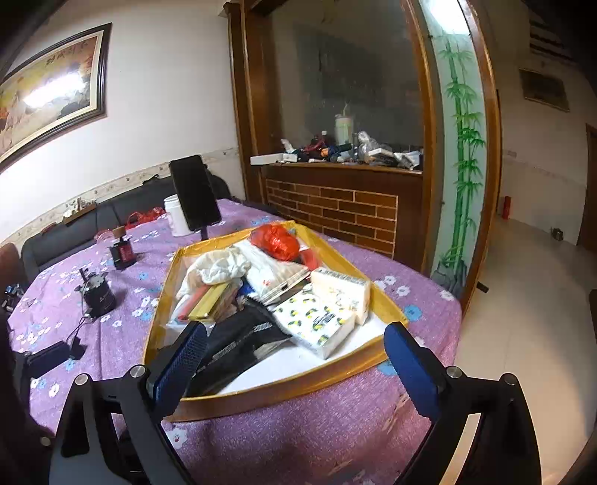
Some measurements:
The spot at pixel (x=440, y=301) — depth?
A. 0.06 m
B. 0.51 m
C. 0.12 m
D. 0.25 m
D.
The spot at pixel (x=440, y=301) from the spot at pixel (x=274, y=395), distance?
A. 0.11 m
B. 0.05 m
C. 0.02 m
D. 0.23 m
D.
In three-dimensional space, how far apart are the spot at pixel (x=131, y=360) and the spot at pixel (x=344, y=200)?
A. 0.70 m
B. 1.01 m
B.
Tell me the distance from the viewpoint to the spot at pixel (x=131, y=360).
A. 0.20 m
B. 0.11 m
A.
